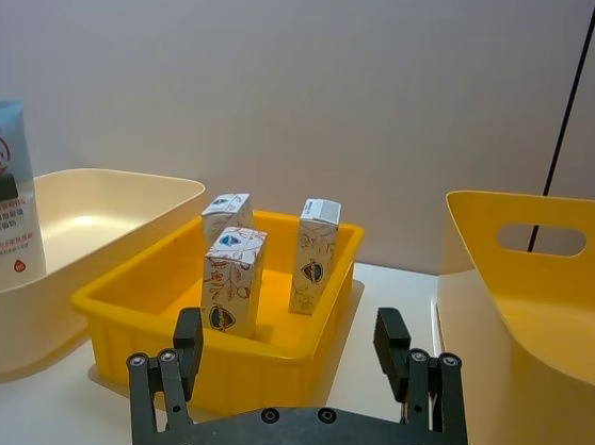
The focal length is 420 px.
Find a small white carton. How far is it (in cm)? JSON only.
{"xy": [318, 234], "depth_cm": 37.1}
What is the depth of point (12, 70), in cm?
62.5
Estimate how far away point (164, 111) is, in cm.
55.5
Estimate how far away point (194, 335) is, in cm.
15.8
